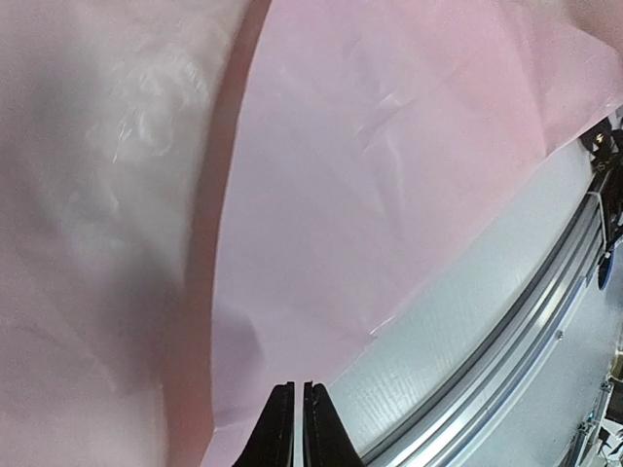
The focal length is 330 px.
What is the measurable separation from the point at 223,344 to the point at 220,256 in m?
0.040

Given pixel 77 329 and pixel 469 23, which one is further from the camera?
pixel 469 23

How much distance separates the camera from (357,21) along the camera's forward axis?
149 millimetres

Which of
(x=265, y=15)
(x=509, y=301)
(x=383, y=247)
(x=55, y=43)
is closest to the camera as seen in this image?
(x=55, y=43)

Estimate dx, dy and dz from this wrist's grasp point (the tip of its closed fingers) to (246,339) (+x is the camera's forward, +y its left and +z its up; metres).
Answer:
(0.047, 0.026, 0.002)

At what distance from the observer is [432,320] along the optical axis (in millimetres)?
191

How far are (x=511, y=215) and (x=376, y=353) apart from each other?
0.150 m

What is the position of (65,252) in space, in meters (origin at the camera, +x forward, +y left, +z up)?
(0.107, 0.093, -0.010)

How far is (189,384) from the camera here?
0.427 feet

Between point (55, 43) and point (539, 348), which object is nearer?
point (55, 43)

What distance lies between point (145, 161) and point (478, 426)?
0.976 feet

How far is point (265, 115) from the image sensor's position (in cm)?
13.5

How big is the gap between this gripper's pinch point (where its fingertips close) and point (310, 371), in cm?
6.7

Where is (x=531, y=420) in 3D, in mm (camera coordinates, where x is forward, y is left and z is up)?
(272, -261, -221)

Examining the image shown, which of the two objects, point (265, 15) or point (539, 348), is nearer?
point (265, 15)

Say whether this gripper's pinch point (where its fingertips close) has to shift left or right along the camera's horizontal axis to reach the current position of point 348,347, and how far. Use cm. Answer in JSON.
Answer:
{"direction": "right", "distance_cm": 2.4}

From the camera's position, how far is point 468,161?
191 mm

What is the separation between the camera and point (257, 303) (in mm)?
142

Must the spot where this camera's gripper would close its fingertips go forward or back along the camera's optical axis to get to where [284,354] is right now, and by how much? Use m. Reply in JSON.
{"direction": "forward", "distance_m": 0.056}

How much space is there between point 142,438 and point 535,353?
318 millimetres

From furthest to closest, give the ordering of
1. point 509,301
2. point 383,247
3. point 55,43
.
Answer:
point 509,301 → point 383,247 → point 55,43

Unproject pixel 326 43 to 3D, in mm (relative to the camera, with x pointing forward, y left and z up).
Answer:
(143, -11, 89)

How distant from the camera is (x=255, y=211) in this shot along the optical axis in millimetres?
138

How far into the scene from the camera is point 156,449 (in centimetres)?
12.6

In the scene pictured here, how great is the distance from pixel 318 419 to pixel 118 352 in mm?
95

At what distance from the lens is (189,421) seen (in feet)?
0.429
